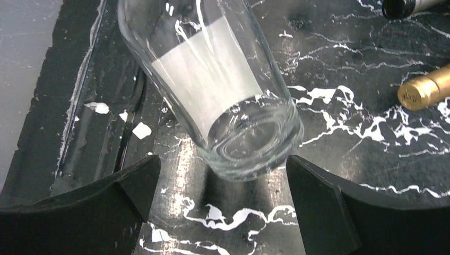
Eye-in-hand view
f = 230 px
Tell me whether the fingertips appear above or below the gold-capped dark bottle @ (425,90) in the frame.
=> below
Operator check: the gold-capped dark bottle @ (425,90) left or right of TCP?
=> right
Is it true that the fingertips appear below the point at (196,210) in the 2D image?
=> no
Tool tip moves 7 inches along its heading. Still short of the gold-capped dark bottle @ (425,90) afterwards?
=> no
